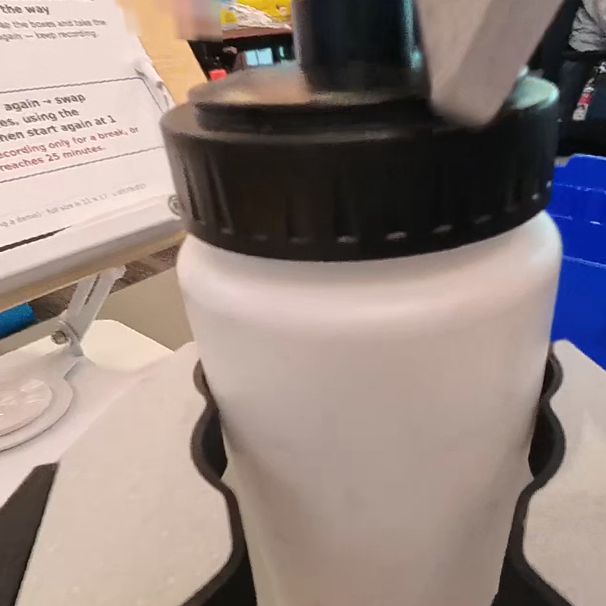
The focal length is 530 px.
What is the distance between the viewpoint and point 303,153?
6.7 centimetres

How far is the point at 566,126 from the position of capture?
1955 mm

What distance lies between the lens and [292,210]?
0.233 feet

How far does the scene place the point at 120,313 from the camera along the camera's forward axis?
507 mm

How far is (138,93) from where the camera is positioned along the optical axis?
0.34 m

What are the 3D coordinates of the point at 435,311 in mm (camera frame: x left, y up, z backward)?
(-19, -2, -72)

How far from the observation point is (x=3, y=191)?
0.924ft

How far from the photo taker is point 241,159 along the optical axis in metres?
0.07

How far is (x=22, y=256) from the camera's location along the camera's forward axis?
0.26 meters

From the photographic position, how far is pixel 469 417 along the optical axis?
0.266 ft
